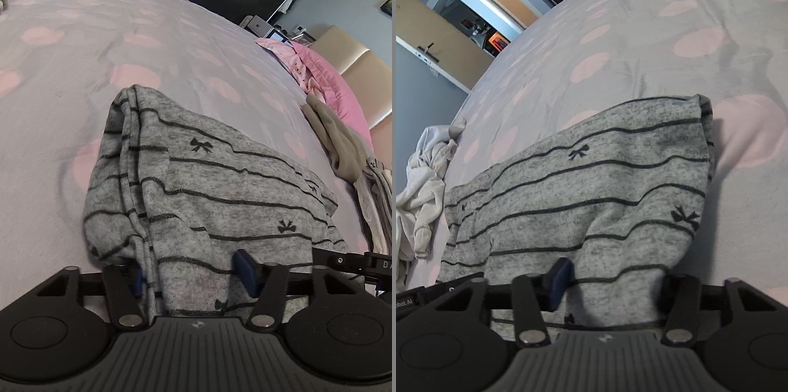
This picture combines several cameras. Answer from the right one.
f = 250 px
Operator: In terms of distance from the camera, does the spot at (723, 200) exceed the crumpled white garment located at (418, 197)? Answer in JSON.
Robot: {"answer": false}
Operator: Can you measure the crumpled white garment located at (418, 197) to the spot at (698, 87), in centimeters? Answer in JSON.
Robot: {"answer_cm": 61.9}
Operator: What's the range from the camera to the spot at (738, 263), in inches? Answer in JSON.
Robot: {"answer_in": 4.3}
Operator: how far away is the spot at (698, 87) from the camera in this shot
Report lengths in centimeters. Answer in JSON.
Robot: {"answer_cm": 18.3}
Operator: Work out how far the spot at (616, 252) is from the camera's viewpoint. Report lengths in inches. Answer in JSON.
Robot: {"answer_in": 4.3}
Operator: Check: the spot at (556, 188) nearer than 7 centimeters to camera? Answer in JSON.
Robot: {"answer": false}
